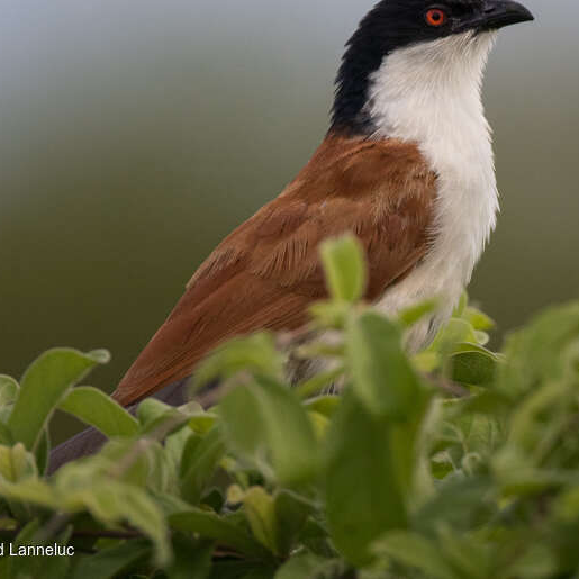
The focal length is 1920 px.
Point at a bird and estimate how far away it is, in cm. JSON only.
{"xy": [361, 191], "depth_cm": 72.8}
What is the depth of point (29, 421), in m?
0.422
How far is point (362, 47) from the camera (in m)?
0.830
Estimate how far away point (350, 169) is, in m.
0.737
